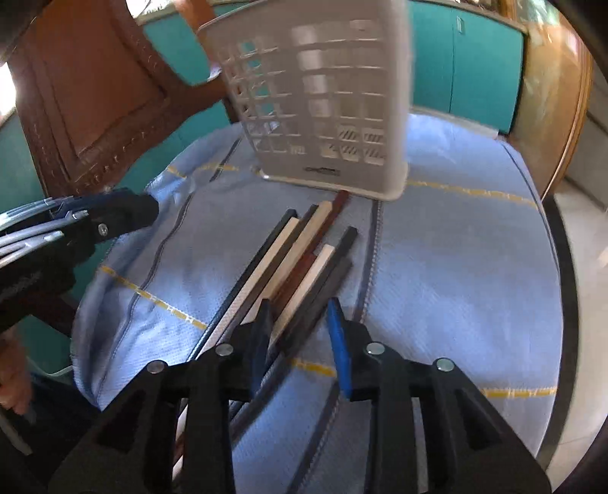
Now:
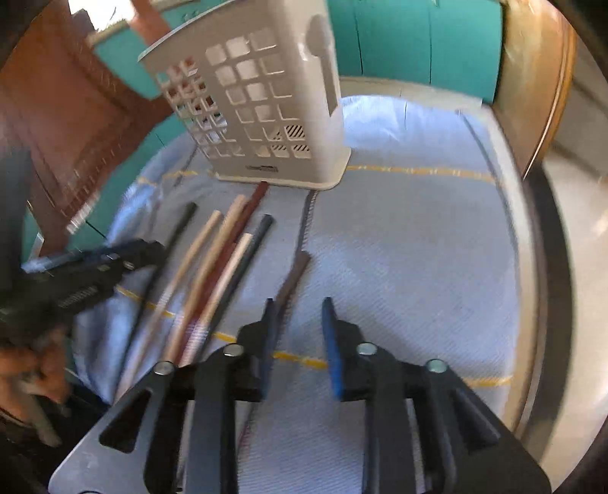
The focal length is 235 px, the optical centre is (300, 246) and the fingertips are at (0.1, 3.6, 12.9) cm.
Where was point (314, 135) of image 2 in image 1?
[393, 141]
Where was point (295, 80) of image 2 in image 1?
[391, 79]
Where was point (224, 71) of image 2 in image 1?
[308, 54]
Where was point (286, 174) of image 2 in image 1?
[349, 179]
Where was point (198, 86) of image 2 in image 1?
[270, 68]
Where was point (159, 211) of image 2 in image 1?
[190, 204]
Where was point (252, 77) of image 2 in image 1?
[341, 67]
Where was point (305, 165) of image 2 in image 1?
[374, 172]
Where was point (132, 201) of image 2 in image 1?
[157, 190]
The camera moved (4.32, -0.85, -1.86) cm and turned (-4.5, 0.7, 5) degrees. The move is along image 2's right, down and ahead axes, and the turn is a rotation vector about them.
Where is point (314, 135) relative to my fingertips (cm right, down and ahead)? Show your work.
Match in image 1: (393, 141)
Lens distortion: too large to triangulate
Depth by eye ~ 14.9 cm
Right of the camera ~ 0.9 cm
Down from the camera ~ -7.7 cm
From the fingertips = (right, down, depth) - fingertips = (0.9, -7.7, 14.9) - (0.1, 3.6, 12.9) = (0.8, -11.3, 2.0) cm
Would closing now pinch that exact spot? no
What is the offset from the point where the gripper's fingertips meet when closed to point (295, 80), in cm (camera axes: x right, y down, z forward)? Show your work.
Match in image 1: (391, 79)
Lens distortion: too large to triangulate
Depth by eye ~ 11.2 cm
Right of the camera ~ -0.3 cm
Down from the camera ~ -9.7 cm
From the fingertips = (right, down, depth) - fingertips = (-0.3, -9.7, 11.2) - (0.1, 3.6, 12.9) = (-0.4, -13.3, -1.7) cm
Would closing now pinch that exact spot? no
